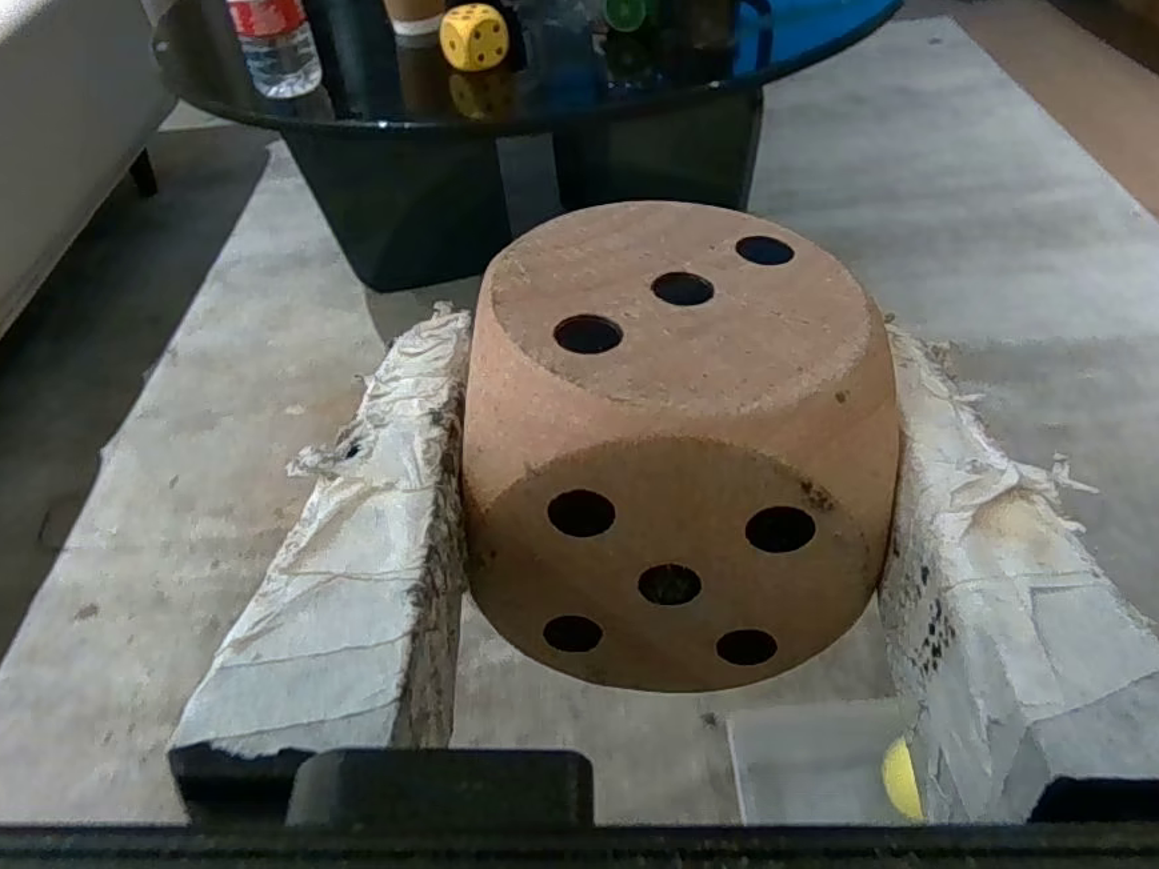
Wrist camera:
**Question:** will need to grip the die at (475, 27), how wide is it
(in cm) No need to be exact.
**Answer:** roughly 7 centimetres

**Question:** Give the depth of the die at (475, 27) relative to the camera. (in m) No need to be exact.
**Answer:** Roughly 0.82 metres from the viewpoint.

